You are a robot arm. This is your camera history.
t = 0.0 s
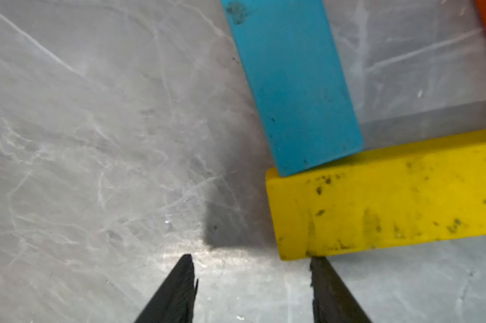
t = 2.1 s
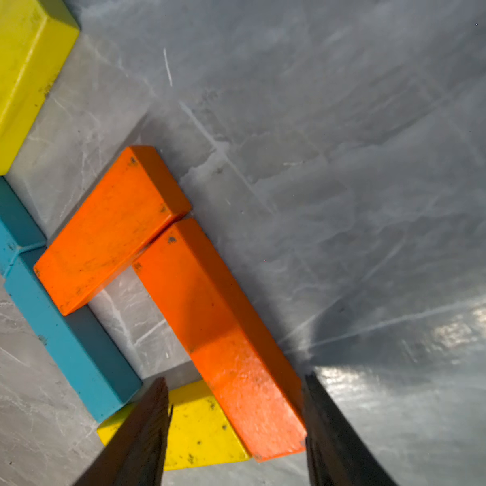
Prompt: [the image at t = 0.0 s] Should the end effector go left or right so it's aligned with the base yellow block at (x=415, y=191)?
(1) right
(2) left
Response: 1

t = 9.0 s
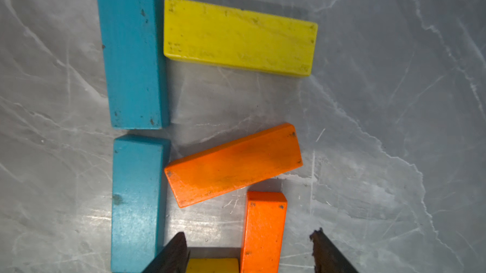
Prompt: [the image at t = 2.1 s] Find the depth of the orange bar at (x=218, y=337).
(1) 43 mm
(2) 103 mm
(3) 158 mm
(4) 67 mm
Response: 2

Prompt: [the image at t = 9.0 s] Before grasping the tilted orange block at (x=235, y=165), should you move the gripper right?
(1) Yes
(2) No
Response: 2

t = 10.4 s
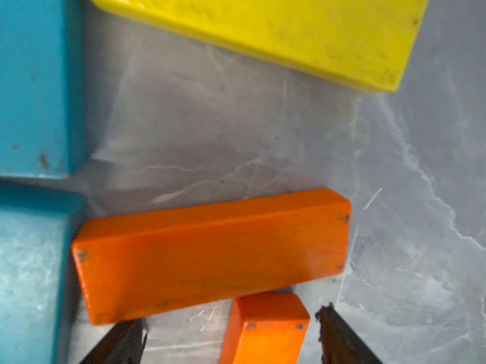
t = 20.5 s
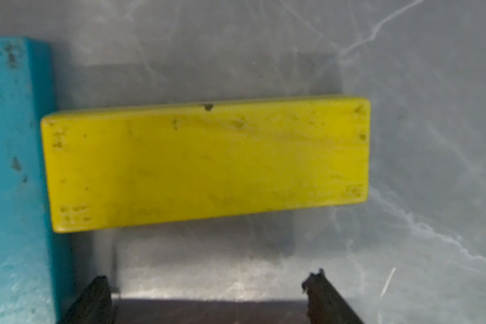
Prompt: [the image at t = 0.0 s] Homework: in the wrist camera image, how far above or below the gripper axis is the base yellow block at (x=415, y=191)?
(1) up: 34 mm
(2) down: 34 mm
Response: 1

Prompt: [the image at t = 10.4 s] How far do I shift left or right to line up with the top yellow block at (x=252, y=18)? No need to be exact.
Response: Right: 5 mm

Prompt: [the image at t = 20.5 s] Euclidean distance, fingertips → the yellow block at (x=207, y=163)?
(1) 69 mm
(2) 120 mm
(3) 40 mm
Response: 3

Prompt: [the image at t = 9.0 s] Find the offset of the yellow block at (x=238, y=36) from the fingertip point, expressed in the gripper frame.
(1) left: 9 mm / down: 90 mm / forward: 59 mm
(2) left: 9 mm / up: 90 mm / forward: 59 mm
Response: 2

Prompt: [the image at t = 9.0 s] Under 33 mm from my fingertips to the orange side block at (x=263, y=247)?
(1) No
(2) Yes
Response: 1

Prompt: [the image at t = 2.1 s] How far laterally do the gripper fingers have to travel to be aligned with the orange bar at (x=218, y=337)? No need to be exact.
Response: Left: 8 mm

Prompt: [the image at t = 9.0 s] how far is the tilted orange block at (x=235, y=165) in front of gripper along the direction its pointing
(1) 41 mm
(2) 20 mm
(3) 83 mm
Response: 1

